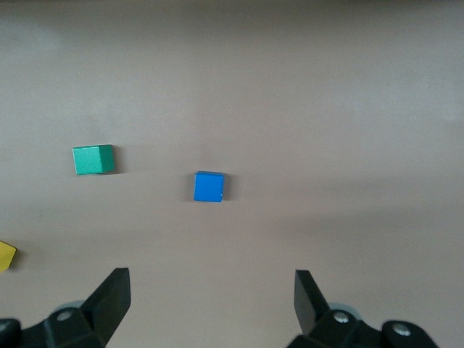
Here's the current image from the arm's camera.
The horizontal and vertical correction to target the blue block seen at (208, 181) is 0.03 m to the left and 0.01 m up.
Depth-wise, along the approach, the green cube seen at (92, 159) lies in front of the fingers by 0.35 m.
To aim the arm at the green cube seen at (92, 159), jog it 0.24 m to the left and 0.05 m up.
